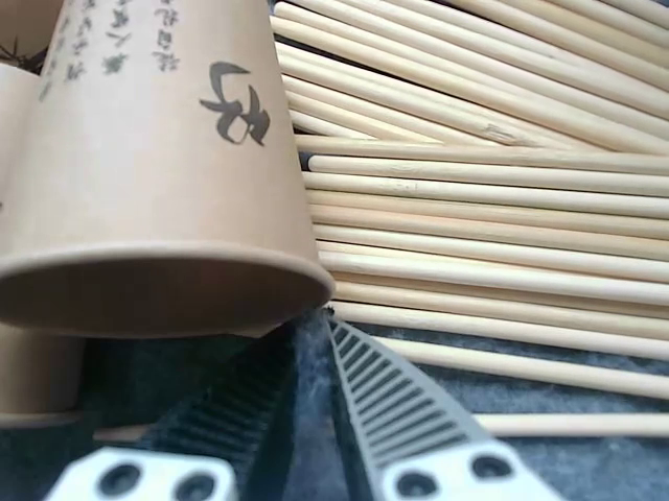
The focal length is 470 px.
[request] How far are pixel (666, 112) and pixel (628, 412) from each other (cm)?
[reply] 8.4
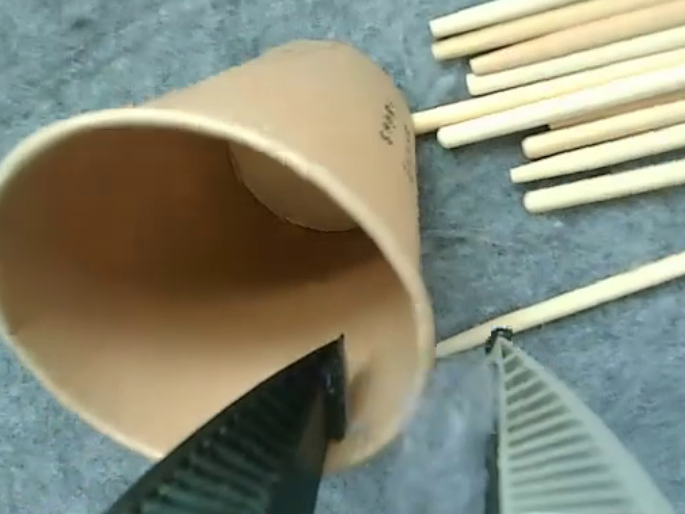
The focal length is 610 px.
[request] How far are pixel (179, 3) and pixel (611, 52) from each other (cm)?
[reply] 11.6
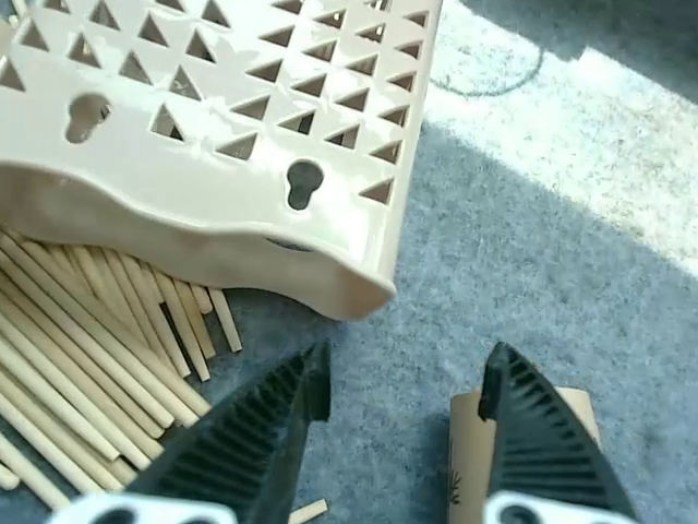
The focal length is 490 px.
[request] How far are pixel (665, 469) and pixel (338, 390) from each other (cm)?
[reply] 15.7
